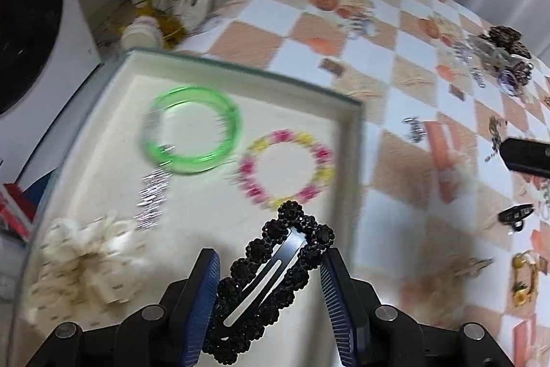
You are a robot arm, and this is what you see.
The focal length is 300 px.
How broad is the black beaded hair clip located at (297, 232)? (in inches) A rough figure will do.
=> 1 inch
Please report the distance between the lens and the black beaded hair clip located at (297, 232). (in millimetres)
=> 125 millimetres
